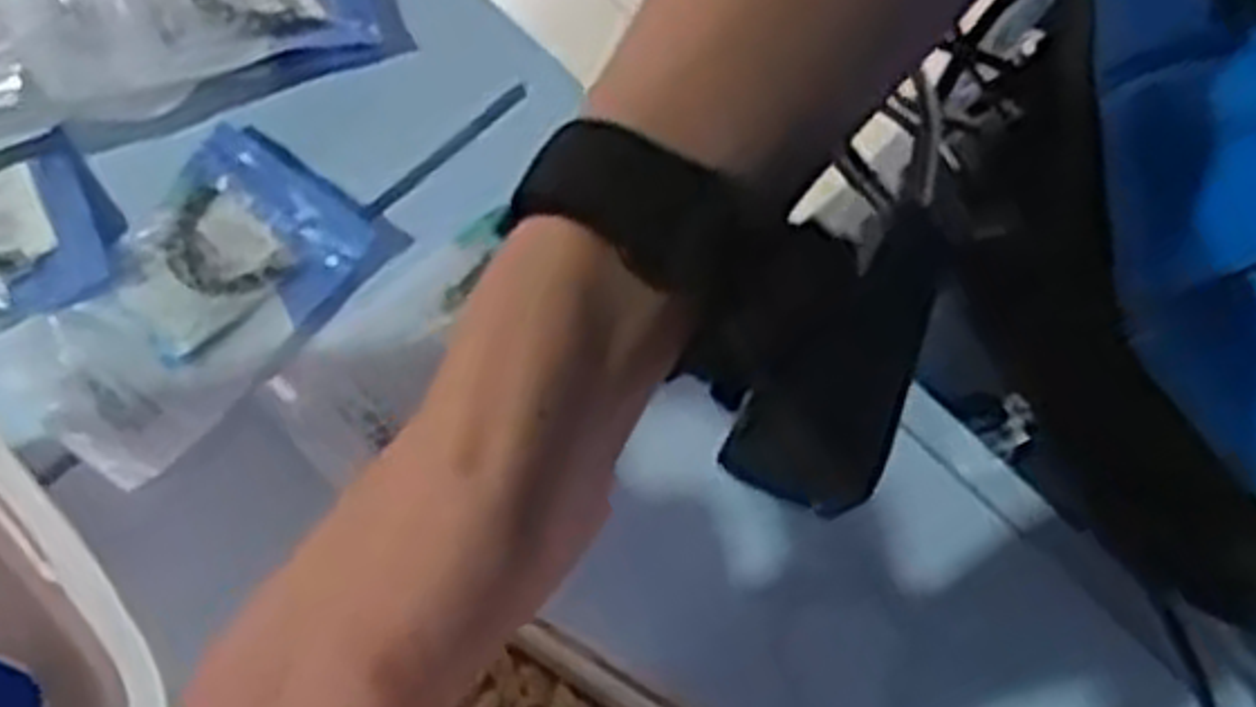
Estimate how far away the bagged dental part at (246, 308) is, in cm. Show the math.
Endpoints: (320, 173), (80, 461)
Real size ≈ 14.1 cm
Size in the image = √((320 - 80)² + (461 - 173)²) = 375 px
Focal length ≈ 1530 px
Depth = focal length × real size / size in the image = 1530 × 14.1 / 375 = 57.5 cm
